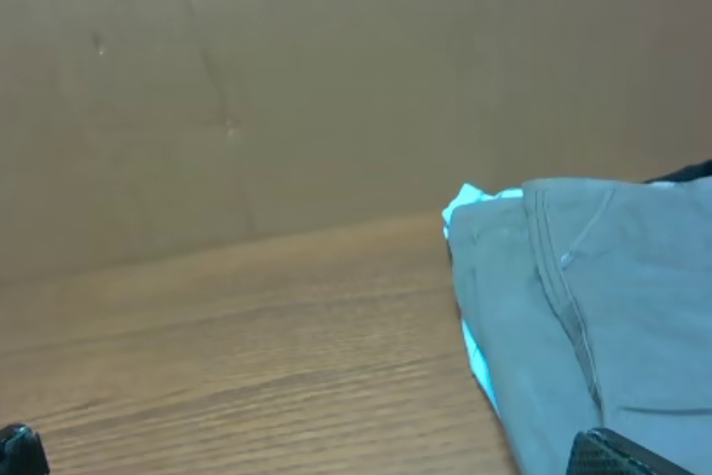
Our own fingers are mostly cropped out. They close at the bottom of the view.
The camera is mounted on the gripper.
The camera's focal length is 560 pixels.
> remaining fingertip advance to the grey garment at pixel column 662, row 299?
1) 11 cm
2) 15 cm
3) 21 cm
3)
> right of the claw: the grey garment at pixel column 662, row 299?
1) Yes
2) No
1)
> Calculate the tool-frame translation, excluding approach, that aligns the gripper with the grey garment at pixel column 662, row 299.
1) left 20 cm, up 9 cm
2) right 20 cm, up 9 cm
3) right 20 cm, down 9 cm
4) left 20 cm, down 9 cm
3)
